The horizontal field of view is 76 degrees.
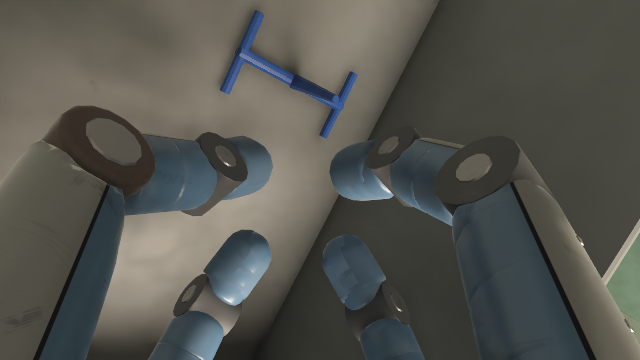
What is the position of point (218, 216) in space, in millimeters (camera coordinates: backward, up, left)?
(-223, -20, 55)

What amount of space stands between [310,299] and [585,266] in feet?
0.679

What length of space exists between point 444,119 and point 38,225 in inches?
7.80

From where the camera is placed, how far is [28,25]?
0.481ft

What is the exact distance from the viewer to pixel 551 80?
7.36 inches

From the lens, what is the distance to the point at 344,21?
0.716 feet

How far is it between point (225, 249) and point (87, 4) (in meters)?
0.107

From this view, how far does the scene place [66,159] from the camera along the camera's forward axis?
0.078 m

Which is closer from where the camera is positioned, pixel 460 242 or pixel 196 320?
pixel 460 242

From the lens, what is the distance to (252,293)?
0.259m

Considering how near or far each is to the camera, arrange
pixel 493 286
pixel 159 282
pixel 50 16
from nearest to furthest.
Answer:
pixel 493 286 < pixel 50 16 < pixel 159 282

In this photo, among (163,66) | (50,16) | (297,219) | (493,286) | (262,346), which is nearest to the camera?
(493,286)

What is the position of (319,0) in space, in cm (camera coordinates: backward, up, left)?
(-20.5, 9.0, 0.0)

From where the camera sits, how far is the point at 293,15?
0.659 ft

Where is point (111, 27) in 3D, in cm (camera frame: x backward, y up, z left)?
(-16.1, 6.0, 8.2)

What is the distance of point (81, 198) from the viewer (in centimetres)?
7.3

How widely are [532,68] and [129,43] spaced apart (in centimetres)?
18.1

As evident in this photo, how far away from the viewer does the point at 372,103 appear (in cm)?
25.2

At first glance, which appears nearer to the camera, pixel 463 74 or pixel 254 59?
pixel 254 59

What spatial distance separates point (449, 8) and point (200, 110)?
0.513 feet

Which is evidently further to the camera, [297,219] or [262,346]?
[262,346]

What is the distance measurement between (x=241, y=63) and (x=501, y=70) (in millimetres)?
129

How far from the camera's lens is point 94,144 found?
3.29 inches
